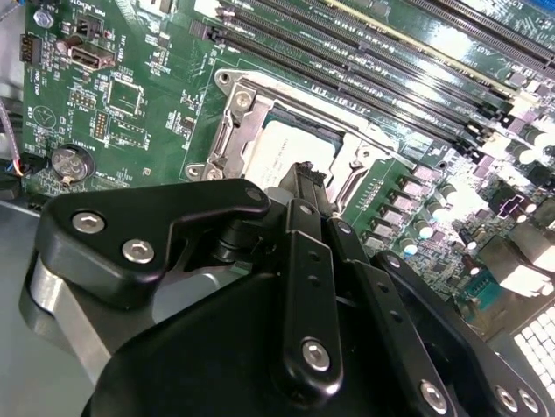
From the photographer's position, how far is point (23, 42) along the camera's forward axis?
0.531ft

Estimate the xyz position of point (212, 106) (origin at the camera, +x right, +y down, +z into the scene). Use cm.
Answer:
(-3.4, -5.3, 17.9)

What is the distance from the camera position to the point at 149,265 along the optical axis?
7.0cm

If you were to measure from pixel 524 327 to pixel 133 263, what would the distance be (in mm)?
226

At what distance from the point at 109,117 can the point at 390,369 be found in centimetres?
18.0

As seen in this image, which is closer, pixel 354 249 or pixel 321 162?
pixel 354 249

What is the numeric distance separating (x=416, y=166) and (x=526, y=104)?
5.5 cm

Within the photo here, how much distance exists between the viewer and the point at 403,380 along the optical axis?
67 mm

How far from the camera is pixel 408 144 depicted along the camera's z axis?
0.185 m

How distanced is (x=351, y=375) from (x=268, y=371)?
0.75 inches

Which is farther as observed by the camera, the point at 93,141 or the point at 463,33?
the point at 93,141

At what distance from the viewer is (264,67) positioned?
0.547 feet

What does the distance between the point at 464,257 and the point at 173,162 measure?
189mm

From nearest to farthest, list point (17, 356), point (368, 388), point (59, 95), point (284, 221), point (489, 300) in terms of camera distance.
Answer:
point (368, 388)
point (284, 221)
point (17, 356)
point (59, 95)
point (489, 300)

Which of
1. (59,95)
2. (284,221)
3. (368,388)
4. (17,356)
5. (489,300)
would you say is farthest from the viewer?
(489,300)

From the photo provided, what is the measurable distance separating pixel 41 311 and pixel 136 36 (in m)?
0.136

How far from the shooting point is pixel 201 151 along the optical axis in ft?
0.630

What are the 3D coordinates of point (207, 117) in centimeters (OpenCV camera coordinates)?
(-3.7, -4.8, 18.2)

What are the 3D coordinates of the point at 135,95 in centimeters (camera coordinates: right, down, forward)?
(-7.4, -5.8, 17.8)

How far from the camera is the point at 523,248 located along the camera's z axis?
198 millimetres

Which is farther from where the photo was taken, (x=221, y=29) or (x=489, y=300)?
(x=489, y=300)

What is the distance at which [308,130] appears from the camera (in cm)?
17.9

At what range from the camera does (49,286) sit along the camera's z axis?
73mm
